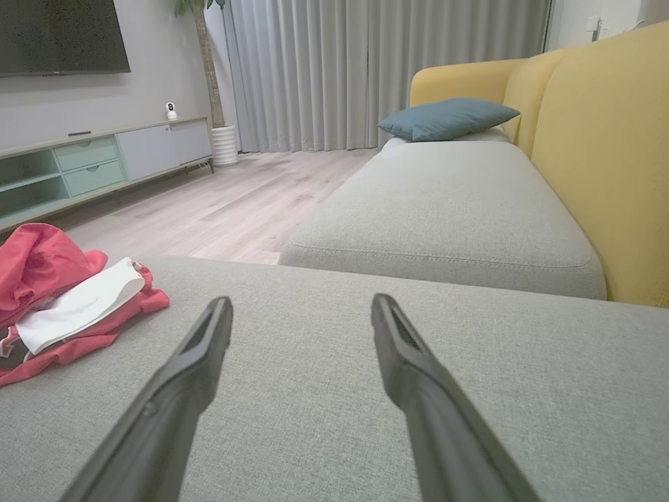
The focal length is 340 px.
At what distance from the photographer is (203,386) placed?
7.6 cm

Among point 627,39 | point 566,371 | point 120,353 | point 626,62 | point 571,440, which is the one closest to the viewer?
point 571,440

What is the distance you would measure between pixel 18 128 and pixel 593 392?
2792mm

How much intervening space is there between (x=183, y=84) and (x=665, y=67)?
351.3cm

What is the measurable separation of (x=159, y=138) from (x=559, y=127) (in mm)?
2519

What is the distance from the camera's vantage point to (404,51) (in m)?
3.401

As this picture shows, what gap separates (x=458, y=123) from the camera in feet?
5.199

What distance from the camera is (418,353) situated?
0.086 meters

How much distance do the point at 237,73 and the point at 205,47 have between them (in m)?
0.658

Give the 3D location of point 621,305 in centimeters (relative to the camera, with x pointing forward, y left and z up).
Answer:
(38.9, -30.7, -5.9)

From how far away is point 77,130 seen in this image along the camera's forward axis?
2.251 meters

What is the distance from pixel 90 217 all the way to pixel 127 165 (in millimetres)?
441

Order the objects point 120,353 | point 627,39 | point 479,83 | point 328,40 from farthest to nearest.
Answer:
point 328,40, point 479,83, point 627,39, point 120,353

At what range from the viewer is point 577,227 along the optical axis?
2.199 feet

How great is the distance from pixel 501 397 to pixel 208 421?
22.0 centimetres

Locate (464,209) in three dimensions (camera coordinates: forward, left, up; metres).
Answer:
(0.701, -0.249, 0.079)

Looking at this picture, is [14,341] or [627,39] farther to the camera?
[627,39]

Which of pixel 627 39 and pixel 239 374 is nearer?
pixel 239 374

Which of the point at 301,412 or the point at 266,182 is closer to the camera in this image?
the point at 301,412

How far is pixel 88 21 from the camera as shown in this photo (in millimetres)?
2191

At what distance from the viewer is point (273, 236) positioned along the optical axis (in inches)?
64.07

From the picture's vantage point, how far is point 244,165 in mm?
3423

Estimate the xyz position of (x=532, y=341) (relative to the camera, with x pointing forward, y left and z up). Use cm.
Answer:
(31.6, -17.5, -8.1)
